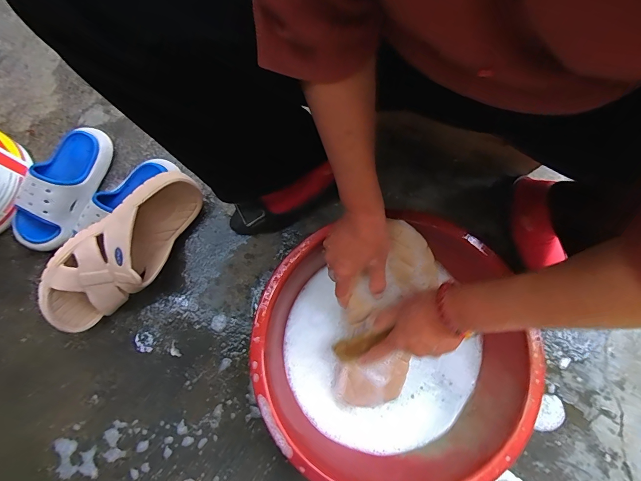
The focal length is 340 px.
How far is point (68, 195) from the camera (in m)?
0.539
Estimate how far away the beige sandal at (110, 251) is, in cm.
52.9
